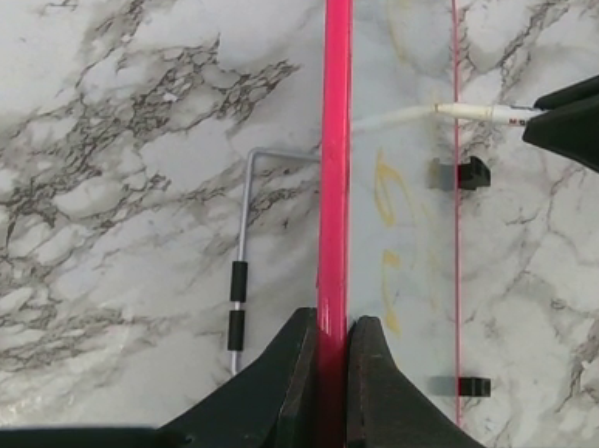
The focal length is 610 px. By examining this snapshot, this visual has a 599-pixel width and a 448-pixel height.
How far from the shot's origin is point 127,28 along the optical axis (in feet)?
1.363

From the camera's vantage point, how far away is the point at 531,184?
1.507 feet

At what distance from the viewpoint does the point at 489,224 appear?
44.5 centimetres

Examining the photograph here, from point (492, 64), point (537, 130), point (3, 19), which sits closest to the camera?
point (537, 130)

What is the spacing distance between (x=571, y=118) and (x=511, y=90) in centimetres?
20.6

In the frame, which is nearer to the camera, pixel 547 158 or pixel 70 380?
pixel 70 380

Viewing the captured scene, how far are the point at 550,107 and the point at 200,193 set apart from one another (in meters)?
0.222

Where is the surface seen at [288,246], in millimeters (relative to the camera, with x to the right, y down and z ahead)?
(-7, 15, 410)

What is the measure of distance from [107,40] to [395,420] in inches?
15.18

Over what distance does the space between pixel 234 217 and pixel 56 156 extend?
0.114m

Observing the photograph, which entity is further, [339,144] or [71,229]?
[71,229]

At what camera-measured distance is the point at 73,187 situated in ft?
1.275

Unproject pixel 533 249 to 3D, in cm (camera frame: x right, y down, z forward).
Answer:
(17.9, 1.9, 44.9)

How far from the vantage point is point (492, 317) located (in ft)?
1.416

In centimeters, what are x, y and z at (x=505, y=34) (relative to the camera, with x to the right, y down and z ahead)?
(16.6, -15.2, 48.1)

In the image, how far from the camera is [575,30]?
1.632 feet

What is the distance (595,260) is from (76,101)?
1.289 feet

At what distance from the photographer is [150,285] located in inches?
15.23

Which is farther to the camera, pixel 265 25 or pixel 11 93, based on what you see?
pixel 265 25

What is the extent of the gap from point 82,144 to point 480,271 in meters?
0.284

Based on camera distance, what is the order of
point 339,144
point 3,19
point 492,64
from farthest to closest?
point 492,64
point 3,19
point 339,144

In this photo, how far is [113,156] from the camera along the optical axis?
15.65 inches

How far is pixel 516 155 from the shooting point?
462 millimetres
